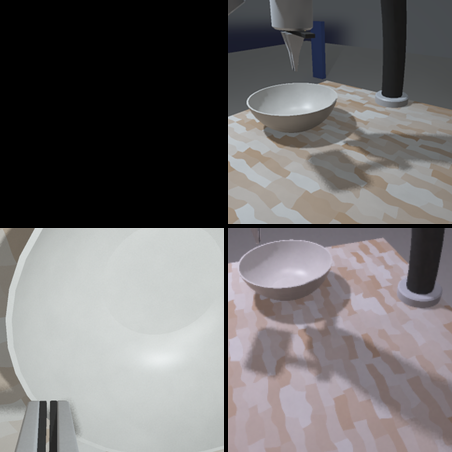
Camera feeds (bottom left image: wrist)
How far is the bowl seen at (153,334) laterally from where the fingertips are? right: 6.9 centimeters
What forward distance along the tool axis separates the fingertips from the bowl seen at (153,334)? 13.7 centimeters
